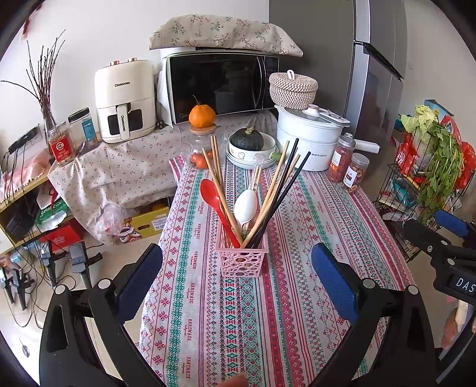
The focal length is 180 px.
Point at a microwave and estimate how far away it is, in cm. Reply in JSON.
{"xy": [230, 81], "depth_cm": 58.5}
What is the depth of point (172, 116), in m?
0.562
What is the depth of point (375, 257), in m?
0.325
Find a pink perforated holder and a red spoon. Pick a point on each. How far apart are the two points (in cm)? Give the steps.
Pink perforated holder: at (237, 262), depth ≈ 28.1 cm
Red spoon: at (208, 192), depth ≈ 28.2 cm
Difference across the image ≈ 12.0 cm
Depth difference = 28.2 - 28.1 = 0.1 cm
Distance = √(difference across the image² + depth difference²) = √(12.0² + 0.1²) = 12.0 cm
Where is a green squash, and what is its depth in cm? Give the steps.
Location: (247, 139)
Opposite edges: (229, 137), (263, 139)
Apparent span = √((263 - 229)² + (139 - 137)²) = 34 px
Physical span ≈ 10.5 cm
Distance = focal length · physical span / apparent span = 180 · 10.5 / 34 = 55.6 cm
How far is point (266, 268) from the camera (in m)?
0.331
